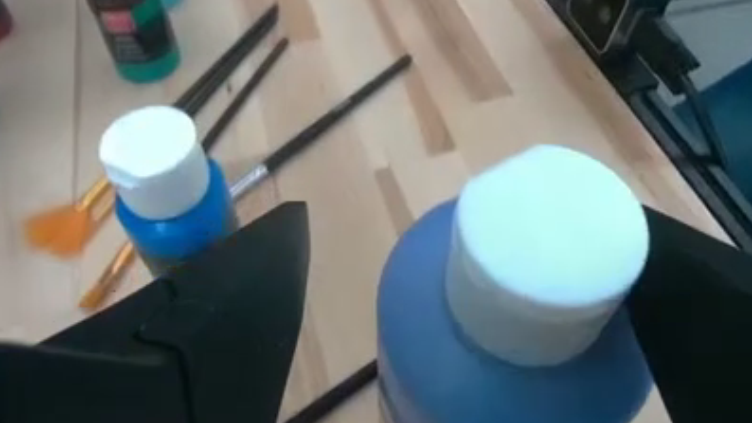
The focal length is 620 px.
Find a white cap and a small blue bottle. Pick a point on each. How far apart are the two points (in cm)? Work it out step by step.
White cap: at (552, 234), depth ≈ 9.4 cm
Small blue bottle: at (508, 353), depth ≈ 10.1 cm
Offset in the image plane ≈ 2.2 cm
Depth offset = 10.1 - 9.4 = 0.7 cm
Distance = sqrt(offset in the image plane^2 + depth offset^2) = sqrt(2.2^2 + 0.7^2) = 2.3 cm
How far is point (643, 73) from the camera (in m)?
0.34
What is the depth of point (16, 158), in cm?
29.0
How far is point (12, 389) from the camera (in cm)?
3.6
